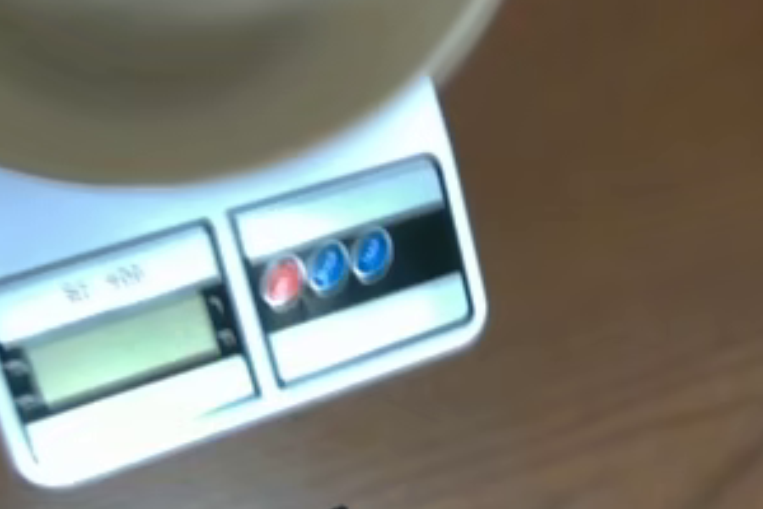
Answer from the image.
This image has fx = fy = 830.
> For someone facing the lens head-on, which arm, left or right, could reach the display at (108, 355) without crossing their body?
right
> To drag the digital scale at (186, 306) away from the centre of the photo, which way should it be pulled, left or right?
left
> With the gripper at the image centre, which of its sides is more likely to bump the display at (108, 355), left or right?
left
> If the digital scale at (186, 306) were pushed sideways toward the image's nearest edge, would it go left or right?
left
